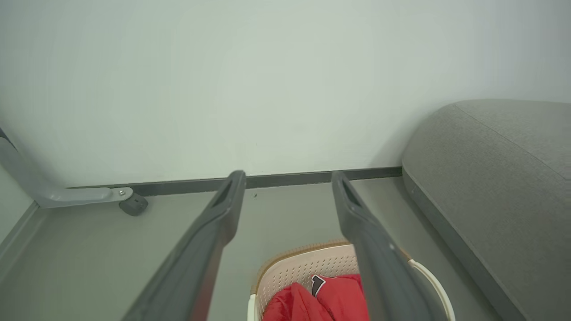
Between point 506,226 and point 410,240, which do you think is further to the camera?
point 410,240

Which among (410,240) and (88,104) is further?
(410,240)

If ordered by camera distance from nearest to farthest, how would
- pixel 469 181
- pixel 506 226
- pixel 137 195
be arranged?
pixel 506 226 → pixel 469 181 → pixel 137 195

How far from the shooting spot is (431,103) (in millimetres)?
581

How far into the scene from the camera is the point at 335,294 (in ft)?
1.23

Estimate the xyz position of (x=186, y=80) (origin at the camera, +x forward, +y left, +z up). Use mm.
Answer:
(434, 205, 186)

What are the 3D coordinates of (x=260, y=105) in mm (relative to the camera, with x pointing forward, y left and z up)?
(501, 62, 152)

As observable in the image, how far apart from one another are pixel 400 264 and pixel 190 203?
24.52 inches

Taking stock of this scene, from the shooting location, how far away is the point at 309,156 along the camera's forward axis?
633 millimetres

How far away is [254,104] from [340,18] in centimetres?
24.4

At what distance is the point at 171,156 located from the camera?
546mm

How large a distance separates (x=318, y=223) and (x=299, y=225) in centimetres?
5.7

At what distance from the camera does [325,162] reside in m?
0.66

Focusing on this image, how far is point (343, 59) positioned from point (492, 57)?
1.323 ft

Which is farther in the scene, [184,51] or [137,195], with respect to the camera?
[137,195]

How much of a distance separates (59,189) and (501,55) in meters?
1.15

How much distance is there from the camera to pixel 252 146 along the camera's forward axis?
1.878ft

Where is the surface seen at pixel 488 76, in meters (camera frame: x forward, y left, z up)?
(0.552, -0.545, 0.253)

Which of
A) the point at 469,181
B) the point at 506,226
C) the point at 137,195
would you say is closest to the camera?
the point at 506,226

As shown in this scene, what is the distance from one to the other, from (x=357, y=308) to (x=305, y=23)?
0.53 meters

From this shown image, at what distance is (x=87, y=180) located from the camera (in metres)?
0.54

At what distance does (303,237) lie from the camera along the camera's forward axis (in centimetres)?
56.2

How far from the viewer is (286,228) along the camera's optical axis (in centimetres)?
57.6
